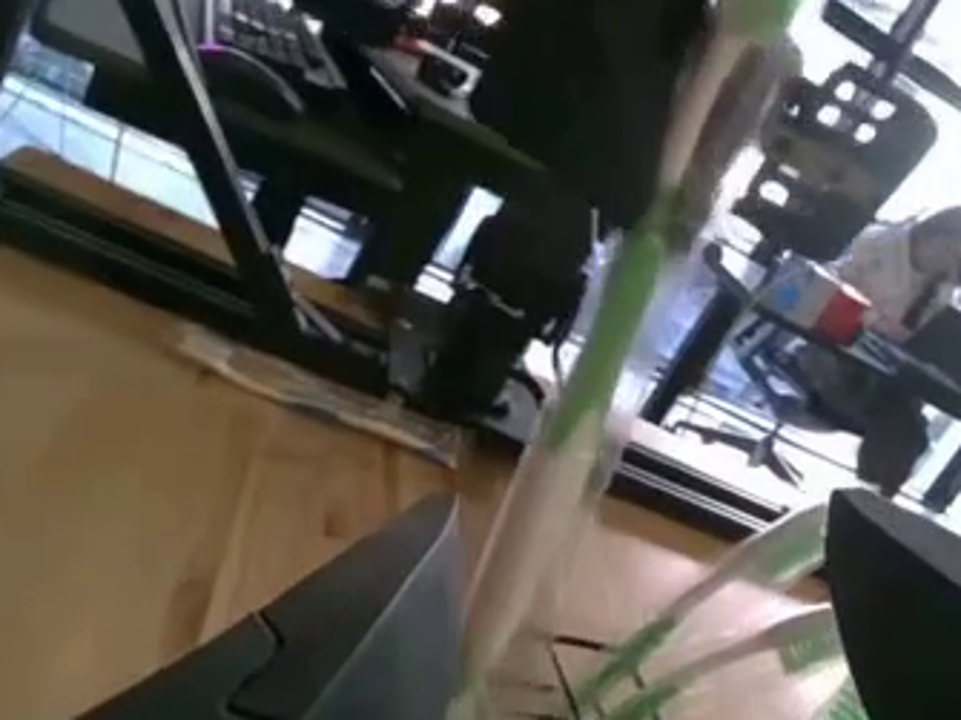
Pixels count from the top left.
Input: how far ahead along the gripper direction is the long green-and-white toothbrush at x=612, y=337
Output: 8.4 centimetres
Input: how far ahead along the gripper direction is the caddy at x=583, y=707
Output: 14.5 centimetres
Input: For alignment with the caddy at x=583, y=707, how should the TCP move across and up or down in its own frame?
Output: left: 0.7 centimetres / down: 15.2 centimetres
